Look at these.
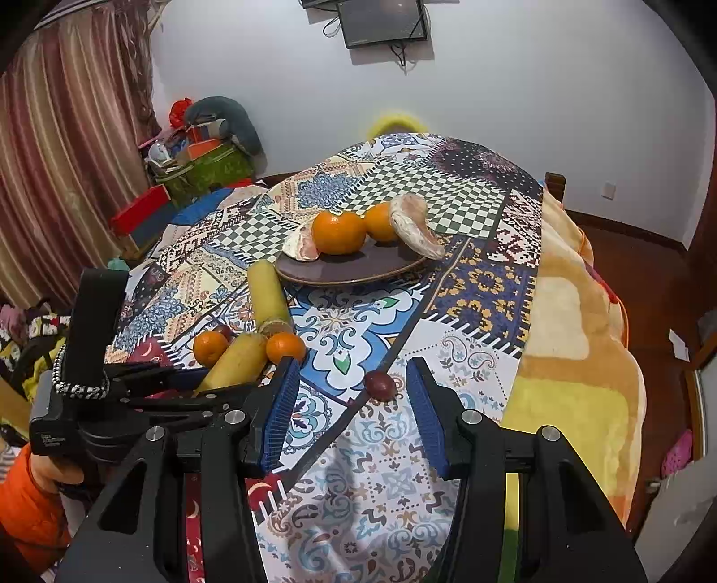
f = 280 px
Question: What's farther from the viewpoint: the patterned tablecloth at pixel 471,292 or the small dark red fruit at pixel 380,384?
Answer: the patterned tablecloth

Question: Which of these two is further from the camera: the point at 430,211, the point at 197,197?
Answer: the point at 197,197

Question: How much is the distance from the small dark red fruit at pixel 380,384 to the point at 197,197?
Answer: 169.3 centimeters

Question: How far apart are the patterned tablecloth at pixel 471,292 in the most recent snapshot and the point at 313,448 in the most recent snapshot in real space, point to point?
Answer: 19.5 centimeters

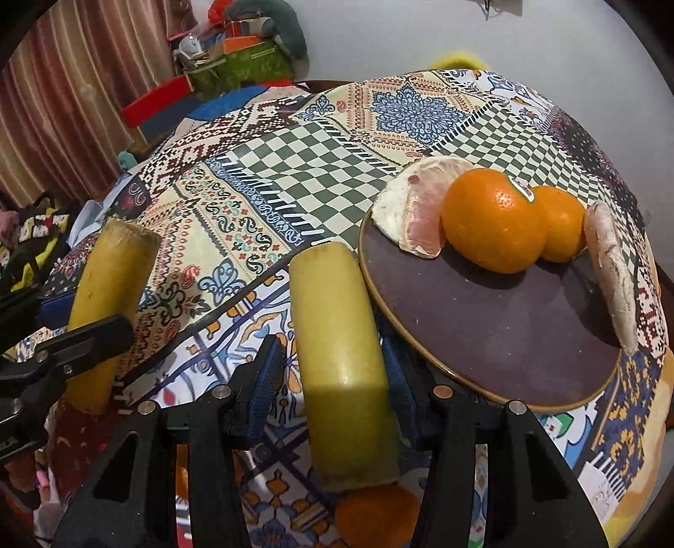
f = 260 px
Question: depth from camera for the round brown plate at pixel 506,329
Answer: 11.6 centimeters

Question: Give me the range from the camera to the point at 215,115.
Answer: 66.2 centimeters

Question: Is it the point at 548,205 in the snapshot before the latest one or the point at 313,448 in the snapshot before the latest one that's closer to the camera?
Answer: the point at 313,448 in the snapshot before the latest one

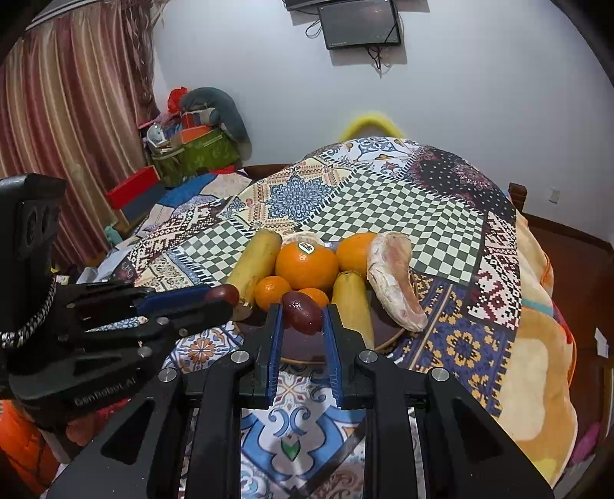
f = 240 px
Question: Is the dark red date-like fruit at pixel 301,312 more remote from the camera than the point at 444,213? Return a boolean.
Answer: false

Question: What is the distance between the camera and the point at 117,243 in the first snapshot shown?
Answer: 128.7 centimeters

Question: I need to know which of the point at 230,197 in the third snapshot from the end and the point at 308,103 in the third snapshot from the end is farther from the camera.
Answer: the point at 308,103 in the third snapshot from the end

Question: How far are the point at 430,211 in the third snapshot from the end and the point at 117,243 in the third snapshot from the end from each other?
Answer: 186.0 centimeters

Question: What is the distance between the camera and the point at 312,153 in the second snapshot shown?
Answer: 22.2 centimeters

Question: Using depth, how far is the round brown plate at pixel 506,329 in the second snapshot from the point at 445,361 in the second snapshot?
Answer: 5.2 centimeters

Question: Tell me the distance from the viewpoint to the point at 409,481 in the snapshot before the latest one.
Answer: 8.5 centimeters

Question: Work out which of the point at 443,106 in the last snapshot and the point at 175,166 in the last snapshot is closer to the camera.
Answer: the point at 443,106 in the last snapshot

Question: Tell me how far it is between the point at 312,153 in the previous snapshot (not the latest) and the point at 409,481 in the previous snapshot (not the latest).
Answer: 25.2 centimeters

